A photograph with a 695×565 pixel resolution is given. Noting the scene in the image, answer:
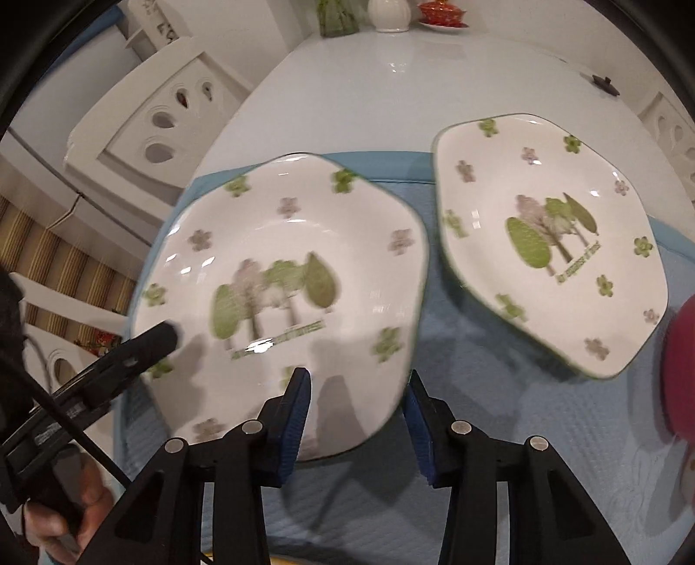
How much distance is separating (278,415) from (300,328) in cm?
7.1

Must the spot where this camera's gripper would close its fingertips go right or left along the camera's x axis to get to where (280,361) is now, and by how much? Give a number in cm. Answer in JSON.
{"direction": "left", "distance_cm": 4.0}

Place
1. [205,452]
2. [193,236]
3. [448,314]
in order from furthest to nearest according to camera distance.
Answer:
[193,236], [448,314], [205,452]

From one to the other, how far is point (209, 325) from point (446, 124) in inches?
10.31

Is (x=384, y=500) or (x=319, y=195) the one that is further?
(x=319, y=195)

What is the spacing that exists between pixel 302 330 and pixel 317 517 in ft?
0.36

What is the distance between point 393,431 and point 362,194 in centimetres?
12.8

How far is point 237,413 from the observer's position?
138mm

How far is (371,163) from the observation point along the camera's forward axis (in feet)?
0.58

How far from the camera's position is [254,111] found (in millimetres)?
274

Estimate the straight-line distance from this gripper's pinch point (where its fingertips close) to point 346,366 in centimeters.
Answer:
0.9

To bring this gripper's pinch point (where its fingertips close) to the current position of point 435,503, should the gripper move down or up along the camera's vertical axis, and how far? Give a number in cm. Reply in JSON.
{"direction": "down", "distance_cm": 6.6}

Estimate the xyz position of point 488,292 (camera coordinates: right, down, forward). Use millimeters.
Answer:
(63, -7, 109)

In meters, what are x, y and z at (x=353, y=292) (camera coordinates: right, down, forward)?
(0.002, -0.009, 0.148)

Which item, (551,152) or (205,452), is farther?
(551,152)

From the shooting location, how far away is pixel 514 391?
118 millimetres

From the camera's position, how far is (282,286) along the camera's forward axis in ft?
0.52

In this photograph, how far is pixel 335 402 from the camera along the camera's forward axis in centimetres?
12.3

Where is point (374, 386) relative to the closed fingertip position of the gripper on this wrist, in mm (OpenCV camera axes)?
(10, -3, -18)

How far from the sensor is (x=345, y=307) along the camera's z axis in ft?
0.48

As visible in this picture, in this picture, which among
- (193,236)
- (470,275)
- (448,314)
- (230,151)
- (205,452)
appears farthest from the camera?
(230,151)

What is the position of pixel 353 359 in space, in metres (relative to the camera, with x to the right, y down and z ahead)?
(0.002, 0.026, 0.133)

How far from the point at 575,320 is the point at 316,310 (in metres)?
0.16

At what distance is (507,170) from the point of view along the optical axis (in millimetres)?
150

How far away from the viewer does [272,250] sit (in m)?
0.17

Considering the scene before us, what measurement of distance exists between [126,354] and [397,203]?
0.522ft

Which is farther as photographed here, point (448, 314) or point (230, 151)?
point (230, 151)
